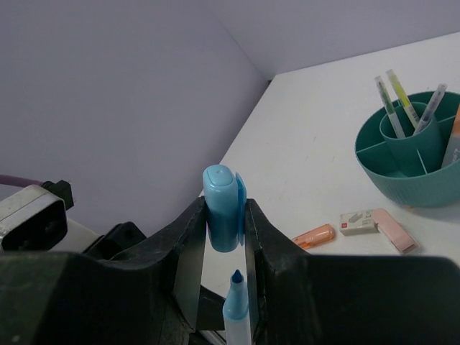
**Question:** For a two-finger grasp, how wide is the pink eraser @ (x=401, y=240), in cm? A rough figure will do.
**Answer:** 2 cm

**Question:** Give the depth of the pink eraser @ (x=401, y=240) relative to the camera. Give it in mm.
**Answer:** 362 mm

